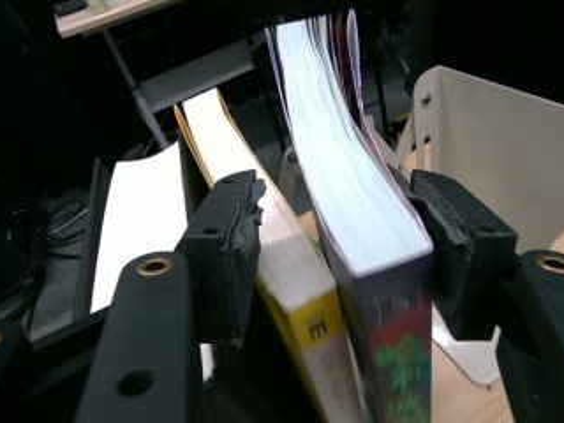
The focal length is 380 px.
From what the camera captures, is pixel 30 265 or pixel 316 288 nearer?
pixel 316 288

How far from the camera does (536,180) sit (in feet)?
0.764

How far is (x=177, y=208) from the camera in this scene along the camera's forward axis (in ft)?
0.508

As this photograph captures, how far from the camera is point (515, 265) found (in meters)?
0.071

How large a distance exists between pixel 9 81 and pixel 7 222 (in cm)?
50.3

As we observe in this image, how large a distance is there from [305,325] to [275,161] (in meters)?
1.618

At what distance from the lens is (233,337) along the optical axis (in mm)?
82

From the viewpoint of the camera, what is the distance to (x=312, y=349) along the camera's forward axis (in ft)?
0.337

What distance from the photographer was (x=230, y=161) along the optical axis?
14.7 centimetres

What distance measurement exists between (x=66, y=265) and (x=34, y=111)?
0.579m

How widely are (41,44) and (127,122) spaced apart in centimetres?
58.1

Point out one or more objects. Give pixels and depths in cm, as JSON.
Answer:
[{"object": "white bookend", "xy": [533, 150], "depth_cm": 22.5}]

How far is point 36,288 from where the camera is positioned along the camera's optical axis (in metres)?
1.442

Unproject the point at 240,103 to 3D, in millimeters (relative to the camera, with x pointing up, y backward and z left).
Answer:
(617, -2198, 232)

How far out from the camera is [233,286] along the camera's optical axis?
0.079 m

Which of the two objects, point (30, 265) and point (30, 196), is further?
point (30, 196)

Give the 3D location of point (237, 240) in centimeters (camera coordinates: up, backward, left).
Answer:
(-0.6, -8.2, 0.9)

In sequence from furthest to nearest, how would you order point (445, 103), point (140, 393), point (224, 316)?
point (445, 103), point (224, 316), point (140, 393)
